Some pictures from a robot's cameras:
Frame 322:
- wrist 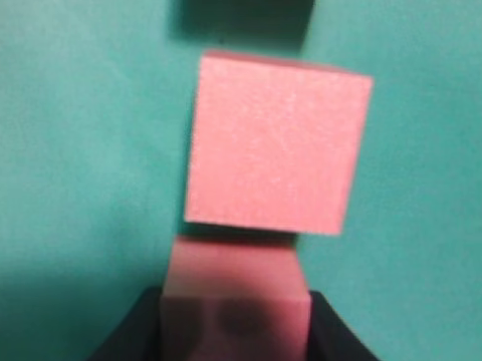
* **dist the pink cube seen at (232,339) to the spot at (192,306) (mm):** 11
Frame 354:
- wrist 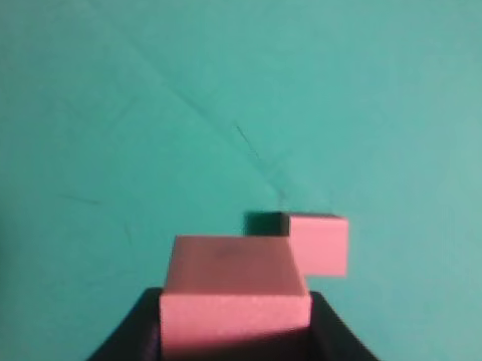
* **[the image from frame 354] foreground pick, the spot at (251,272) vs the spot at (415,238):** spot at (251,272)
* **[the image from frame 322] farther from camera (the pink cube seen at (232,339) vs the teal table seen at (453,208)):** teal table
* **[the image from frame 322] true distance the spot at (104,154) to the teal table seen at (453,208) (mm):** 89
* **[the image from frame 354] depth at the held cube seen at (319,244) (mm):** 251
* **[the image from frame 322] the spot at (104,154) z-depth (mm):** 117
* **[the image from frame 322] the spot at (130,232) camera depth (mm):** 124
